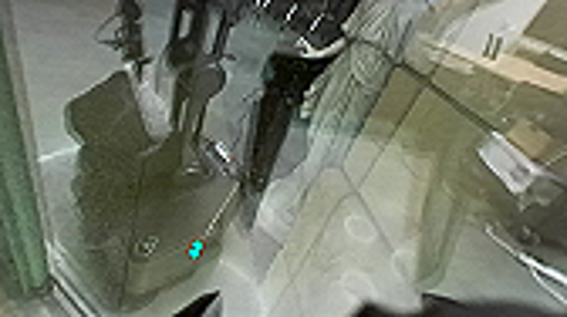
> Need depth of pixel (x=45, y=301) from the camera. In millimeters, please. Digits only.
1076
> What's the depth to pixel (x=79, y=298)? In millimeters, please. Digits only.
1080
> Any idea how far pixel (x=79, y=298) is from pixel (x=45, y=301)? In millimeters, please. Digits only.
118
